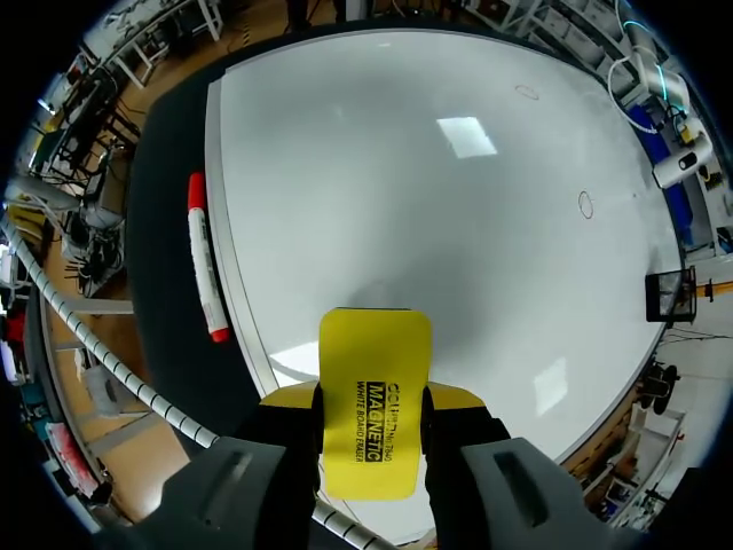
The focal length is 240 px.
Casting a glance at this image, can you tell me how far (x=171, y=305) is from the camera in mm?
150

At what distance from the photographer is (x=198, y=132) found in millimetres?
165

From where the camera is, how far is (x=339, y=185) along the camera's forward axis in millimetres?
164

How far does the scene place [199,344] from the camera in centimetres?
14.9

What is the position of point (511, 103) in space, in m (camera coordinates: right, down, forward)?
(0.160, -0.203, 0.187)

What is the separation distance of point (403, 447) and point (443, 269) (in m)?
0.12

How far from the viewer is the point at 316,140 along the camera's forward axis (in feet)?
0.55

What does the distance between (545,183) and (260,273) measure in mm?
263

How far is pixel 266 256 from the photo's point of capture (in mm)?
156

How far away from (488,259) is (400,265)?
0.224ft

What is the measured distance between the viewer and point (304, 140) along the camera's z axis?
0.17m

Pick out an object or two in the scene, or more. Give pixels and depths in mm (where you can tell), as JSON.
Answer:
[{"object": "marker", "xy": [205, 257], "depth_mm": 152}, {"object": "eraser", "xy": [375, 400], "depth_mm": 90}, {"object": "red circles", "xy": [585, 205]}]

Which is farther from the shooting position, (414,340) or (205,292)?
(205,292)

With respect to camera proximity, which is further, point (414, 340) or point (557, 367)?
point (557, 367)

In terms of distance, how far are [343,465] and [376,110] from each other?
0.25 metres

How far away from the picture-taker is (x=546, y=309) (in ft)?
0.54

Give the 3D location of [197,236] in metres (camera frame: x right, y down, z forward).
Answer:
(-0.138, -0.035, 0.152)
